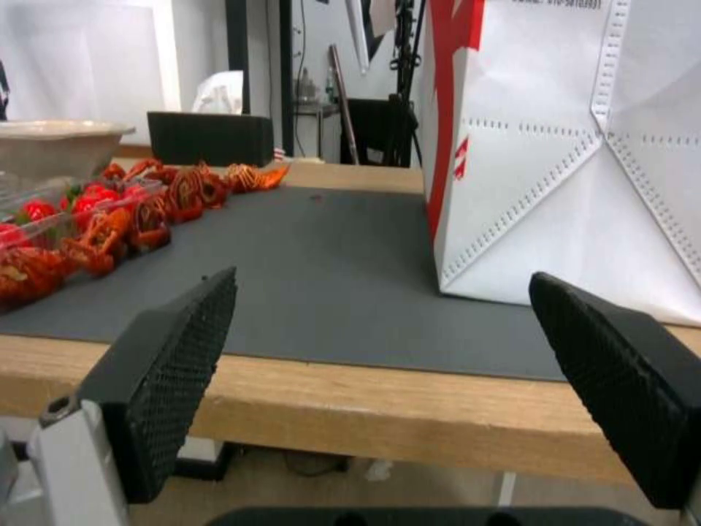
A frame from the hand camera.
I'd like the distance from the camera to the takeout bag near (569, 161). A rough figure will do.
23 centimeters
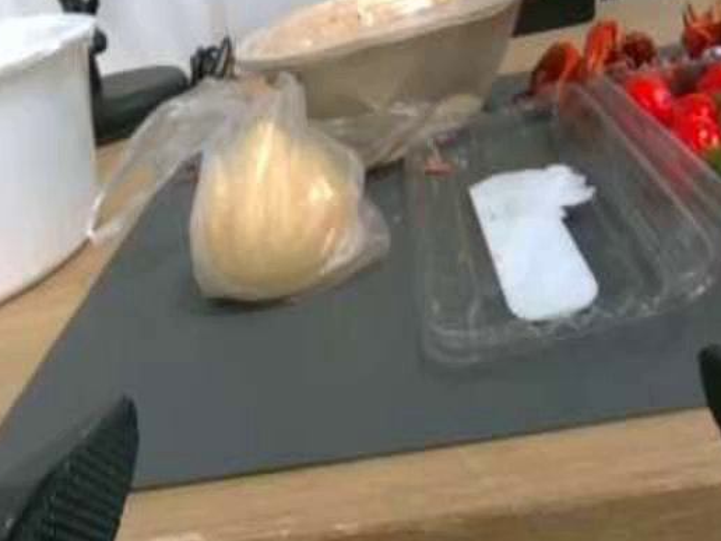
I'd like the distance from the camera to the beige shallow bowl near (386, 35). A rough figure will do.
36 centimeters
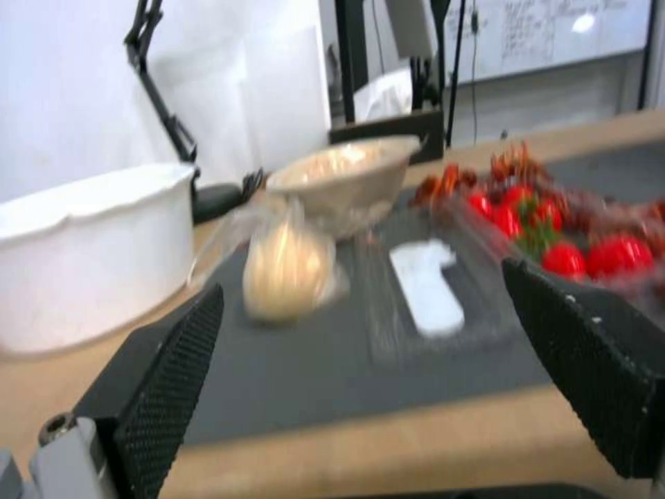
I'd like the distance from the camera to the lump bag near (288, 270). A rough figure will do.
27 centimeters
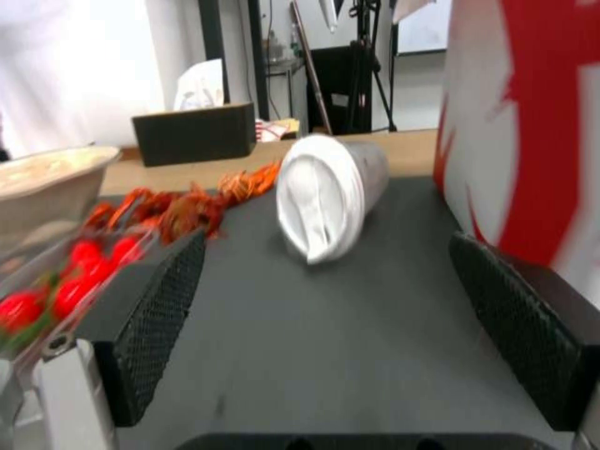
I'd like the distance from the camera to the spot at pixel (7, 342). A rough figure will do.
23 centimeters
